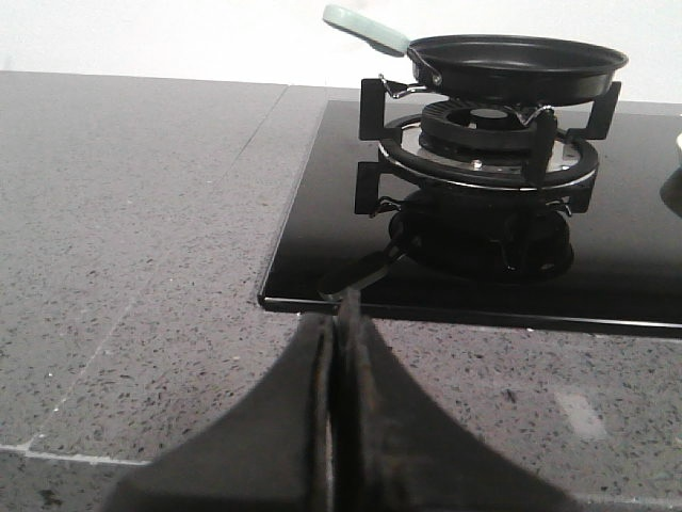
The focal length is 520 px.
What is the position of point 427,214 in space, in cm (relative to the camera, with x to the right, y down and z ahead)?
(5.6, -1.1, 34.0)

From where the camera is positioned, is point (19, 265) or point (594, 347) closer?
point (594, 347)

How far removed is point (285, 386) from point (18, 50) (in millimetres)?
797

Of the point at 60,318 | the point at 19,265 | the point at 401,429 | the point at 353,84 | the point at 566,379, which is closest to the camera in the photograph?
the point at 401,429

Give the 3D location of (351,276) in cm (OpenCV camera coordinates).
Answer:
(0.5, 2.3, 27.1)

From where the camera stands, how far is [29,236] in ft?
1.004

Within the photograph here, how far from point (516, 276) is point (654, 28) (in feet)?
1.800

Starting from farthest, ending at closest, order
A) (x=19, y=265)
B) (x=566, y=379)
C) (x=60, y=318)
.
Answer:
(x=19, y=265), (x=60, y=318), (x=566, y=379)

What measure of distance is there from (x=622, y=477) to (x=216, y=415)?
139mm

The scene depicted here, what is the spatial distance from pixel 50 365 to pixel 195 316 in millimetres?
60

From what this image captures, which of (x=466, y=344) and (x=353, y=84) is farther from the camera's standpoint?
(x=353, y=84)

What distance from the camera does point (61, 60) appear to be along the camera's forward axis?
2.326 ft

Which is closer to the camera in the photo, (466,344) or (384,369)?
(384,369)

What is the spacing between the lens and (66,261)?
282 mm

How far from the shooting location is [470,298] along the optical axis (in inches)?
10.11

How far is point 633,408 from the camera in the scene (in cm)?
20.0

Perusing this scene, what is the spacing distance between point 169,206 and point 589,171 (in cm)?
31.0

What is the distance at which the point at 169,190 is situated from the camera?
14.70 inches

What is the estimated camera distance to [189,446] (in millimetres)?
65

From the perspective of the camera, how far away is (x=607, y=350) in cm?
23.0

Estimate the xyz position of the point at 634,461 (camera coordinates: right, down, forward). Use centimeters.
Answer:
(9.9, 7.8, 17.8)

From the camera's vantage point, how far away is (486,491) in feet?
0.187
